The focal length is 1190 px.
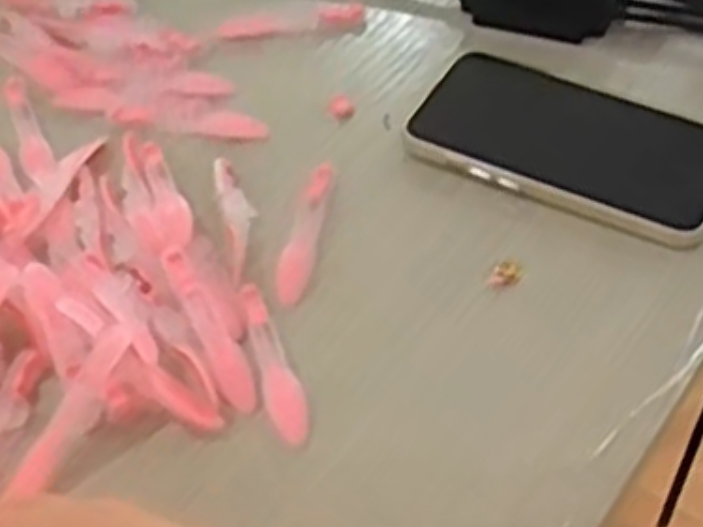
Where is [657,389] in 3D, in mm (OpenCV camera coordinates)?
(119, 49, 461)

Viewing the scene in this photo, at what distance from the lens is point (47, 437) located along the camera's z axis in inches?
18.05

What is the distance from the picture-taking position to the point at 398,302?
0.497 metres

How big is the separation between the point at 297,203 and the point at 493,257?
9.0 centimetres

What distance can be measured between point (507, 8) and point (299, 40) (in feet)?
0.348

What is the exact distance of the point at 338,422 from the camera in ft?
1.501

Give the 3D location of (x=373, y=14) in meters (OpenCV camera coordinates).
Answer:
(0.011, -0.125, 0.600)

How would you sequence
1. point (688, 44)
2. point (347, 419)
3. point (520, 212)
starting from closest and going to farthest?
point (347, 419) → point (520, 212) → point (688, 44)

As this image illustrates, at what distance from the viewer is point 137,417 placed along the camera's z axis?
0.459 m

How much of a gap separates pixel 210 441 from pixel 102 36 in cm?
25.4

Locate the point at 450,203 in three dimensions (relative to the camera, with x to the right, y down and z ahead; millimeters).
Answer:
(44, -27, 528)

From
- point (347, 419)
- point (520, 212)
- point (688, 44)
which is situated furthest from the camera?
point (688, 44)

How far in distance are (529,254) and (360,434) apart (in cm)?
11.2

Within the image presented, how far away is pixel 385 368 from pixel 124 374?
0.101 meters

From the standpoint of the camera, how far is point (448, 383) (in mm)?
470

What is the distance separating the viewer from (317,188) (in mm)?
531

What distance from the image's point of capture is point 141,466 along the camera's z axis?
44.9 cm

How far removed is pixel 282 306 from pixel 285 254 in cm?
2.7

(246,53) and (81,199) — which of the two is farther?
(246,53)

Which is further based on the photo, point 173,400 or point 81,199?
point 81,199

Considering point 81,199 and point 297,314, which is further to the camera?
point 81,199

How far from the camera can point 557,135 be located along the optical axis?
0.533 m

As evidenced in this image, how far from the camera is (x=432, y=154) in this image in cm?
53.7
